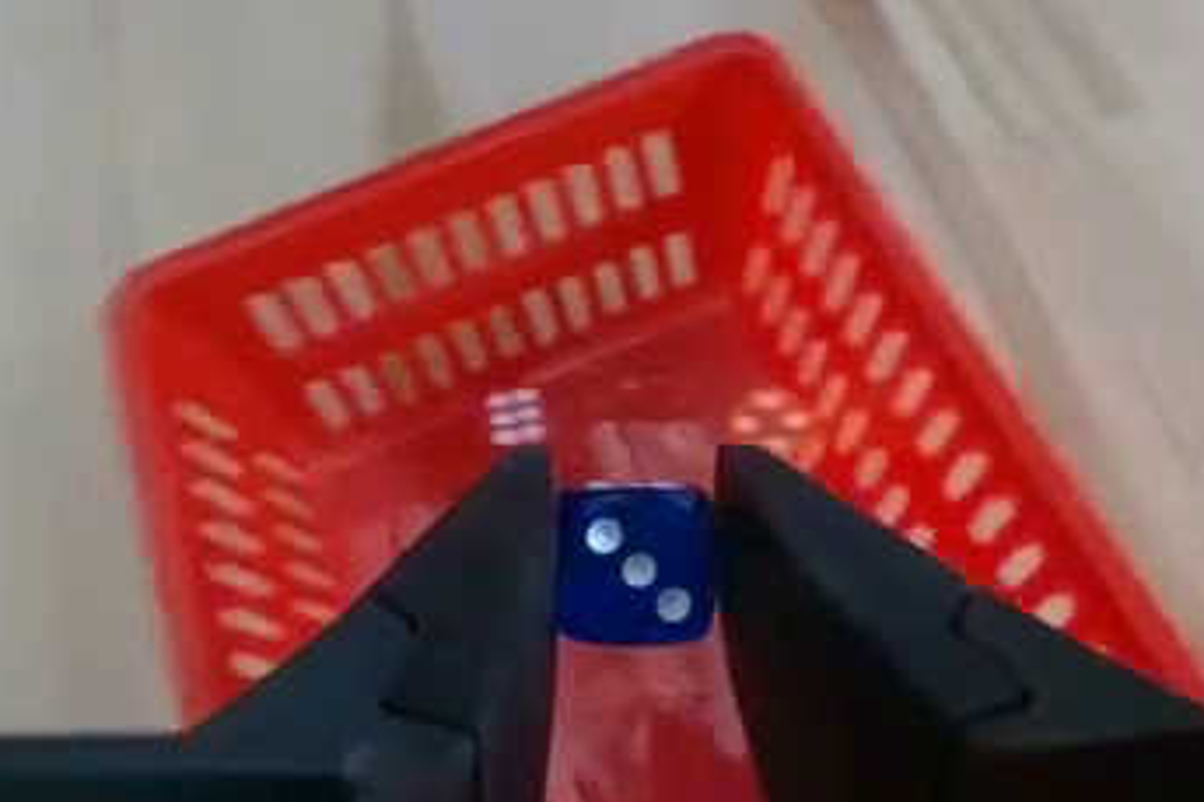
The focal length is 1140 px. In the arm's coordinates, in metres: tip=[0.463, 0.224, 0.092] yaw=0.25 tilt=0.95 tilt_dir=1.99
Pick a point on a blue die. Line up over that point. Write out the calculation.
Blue die: at (631, 562)
Where the gripper would land: (652, 482)
Gap right in the picture ≈ -0.001 m
Gap up in the picture ≈ -0.009 m
Picture right, in the arm's axes = (cos(yaw), sin(yaw)) = (cos(0.25), sin(0.25)) = (0.969, 0.247)
Picture up, in the arm's axes = (-sin(yaw), cos(yaw)) = (-0.247, 0.969)
Move = gap right × picture right + gap up × picture up = -0.001 × (0.969, 0.247) + (-0.009) × (-0.247, 0.969) = (0.001, -0.009) m
Target = tip + move = (0.463, 0.224) + (0.001, -0.009) = (0.464, 0.215) m
Distance to move = √(0.001² + (-0.009)²) = 0.009 m
Lined up to begin with (within 0.02 m)? 0.009 < 0.02, so yes
